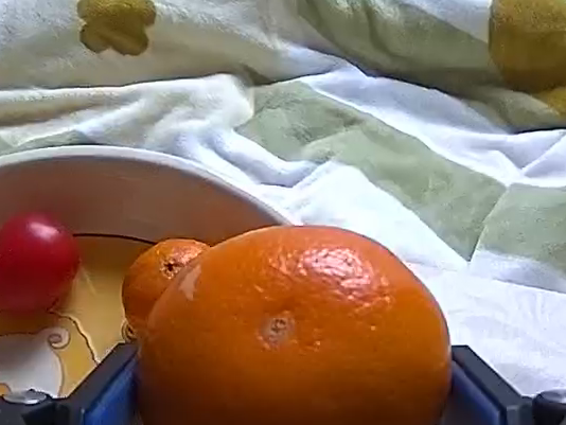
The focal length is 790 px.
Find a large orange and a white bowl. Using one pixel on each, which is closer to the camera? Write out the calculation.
Large orange: pixel (292, 360), depth ≈ 11.0 cm
White bowl: pixel (121, 193), depth ≈ 25.5 cm
Compare the depths: 11.0 < 25.5
Closer: large orange
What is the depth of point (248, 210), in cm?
24.2
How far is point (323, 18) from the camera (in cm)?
60.2
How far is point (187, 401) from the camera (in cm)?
11.3
